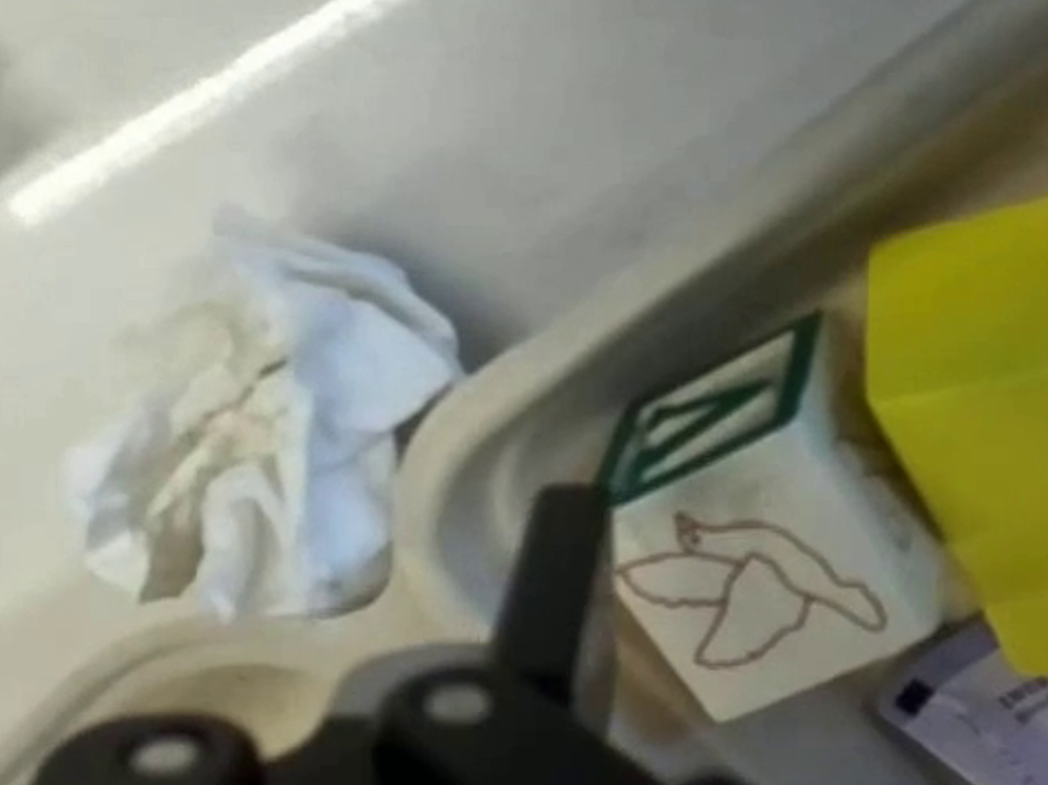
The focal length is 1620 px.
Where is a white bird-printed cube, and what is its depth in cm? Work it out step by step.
Position in the image: (761, 587)
Edge pixels: (685, 385), (829, 681)
Size in pixels = √((829 − 685)² + (681 − 385)²) = 329 px
True size ≈ 3.7 cm
Distance = focal length × true size / size in pixels = 1620 × 3.7 / 329 = 18.2 cm
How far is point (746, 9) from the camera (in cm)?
18.1
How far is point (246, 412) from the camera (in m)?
0.180
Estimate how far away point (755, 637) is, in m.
0.180
